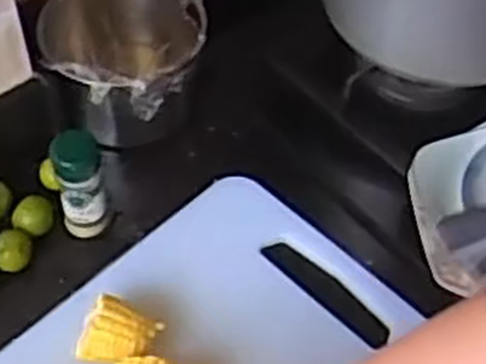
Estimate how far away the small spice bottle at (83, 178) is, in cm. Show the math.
Endpoints: (69, 129), (93, 237)
True span ~ 9.8 cm
Span in pixels = sqrt((93 - 69)**2 + (237 - 129)**2) = 111 px
Focal length ~ 930 px
Depth = focal length * true span / span in pixels = 930 * 9.8 / 111 = 82.1 cm
